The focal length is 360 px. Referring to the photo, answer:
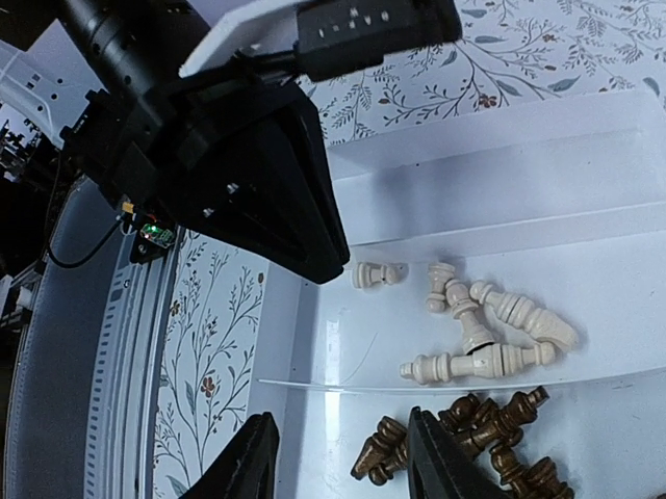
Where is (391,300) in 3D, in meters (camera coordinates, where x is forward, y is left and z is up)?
(0.212, -0.035, -0.033)

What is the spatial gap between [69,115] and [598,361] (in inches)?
17.87

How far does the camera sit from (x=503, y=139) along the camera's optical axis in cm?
21.5

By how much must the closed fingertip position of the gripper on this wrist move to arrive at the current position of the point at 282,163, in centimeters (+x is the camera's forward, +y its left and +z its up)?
(3.6, 2.1, 8.3)

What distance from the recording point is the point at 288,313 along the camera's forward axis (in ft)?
0.78

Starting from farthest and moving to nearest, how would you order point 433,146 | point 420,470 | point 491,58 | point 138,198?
point 491,58 > point 433,146 > point 138,198 > point 420,470

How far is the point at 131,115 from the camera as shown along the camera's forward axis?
9.7cm

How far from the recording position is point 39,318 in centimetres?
50.2

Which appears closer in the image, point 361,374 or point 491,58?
point 361,374

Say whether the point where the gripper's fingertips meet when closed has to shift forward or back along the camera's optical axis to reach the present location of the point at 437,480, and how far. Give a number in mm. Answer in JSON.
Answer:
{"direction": "back", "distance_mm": 28}

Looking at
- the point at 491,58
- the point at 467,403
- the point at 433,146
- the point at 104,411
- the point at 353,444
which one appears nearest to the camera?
the point at 467,403

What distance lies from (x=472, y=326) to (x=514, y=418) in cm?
5.3

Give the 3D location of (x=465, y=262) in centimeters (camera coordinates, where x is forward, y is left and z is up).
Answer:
(20.1, -7.7, -0.9)

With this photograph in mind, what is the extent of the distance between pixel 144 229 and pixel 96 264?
0.533 ft

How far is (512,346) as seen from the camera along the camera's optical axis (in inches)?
6.11

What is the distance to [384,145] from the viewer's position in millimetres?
239

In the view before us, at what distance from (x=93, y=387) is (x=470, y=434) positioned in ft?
1.30

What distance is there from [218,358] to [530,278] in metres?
0.23

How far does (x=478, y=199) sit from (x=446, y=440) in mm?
173

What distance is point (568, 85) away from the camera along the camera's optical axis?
0.22 m

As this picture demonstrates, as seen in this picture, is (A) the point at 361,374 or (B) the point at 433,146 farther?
(B) the point at 433,146

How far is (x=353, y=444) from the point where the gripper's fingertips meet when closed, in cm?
10.9

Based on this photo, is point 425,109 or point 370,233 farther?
point 425,109

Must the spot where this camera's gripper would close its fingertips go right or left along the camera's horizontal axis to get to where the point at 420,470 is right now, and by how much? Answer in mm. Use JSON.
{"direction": "right", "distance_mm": 22}

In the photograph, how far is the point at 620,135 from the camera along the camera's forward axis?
0.18 meters

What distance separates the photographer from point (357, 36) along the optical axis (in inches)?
3.58

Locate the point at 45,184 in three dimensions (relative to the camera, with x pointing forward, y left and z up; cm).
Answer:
(245.8, 264.0, 57.1)
